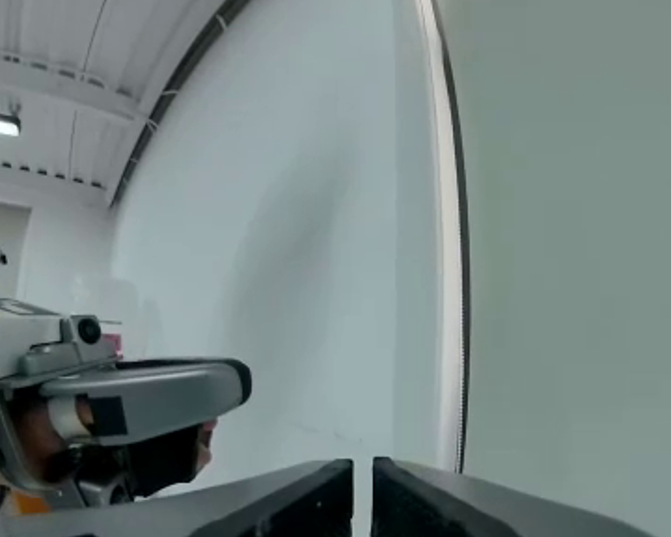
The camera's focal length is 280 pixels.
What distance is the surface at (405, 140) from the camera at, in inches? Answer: 13.4 inches
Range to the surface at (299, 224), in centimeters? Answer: 41.8 centimeters
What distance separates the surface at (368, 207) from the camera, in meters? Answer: 0.332 meters
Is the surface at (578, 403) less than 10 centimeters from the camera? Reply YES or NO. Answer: NO
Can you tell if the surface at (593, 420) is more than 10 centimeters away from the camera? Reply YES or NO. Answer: YES
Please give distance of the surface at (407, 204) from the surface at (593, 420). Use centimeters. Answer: 35.1 centimeters
